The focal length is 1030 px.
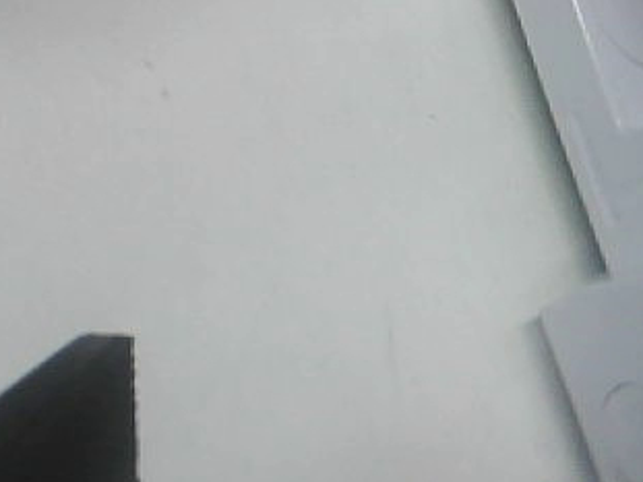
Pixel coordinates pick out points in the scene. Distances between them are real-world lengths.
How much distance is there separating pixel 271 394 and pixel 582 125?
0.433 ft

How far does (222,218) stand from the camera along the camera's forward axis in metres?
0.314

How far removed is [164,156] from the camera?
31.0 centimetres

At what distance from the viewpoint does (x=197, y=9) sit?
32.3 centimetres

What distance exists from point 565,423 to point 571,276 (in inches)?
2.01

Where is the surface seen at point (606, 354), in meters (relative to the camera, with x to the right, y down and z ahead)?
(0.087, 0.035, 0.311)

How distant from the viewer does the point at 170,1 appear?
12.57 inches

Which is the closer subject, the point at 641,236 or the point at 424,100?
the point at 641,236

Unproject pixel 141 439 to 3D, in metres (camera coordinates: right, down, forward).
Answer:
(-0.048, 0.053, 0.294)

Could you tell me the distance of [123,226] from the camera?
301 mm

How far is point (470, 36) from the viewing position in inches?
14.41

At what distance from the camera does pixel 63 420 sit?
10.2 cm

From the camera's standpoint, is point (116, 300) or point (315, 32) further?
point (315, 32)

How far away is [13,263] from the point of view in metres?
0.287

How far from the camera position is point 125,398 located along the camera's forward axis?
0.397 feet

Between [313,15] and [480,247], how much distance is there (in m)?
0.097

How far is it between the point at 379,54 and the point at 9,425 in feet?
0.876

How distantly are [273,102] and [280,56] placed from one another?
16 mm

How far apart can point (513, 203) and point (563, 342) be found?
0.057m

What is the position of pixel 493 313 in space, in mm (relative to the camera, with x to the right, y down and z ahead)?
(58, 25, 350)

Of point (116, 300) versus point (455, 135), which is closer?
point (116, 300)
